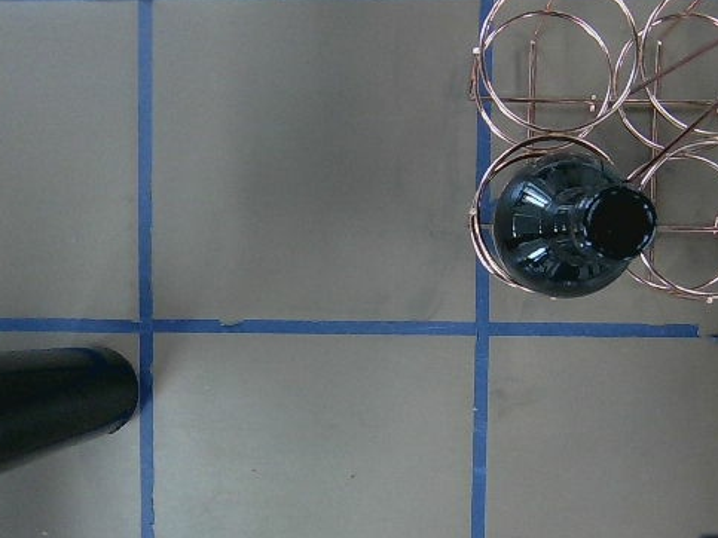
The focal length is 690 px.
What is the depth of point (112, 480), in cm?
50.9
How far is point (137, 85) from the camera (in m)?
0.492
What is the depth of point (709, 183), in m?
0.485
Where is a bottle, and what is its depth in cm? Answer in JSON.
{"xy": [571, 226], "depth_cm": 25.2}
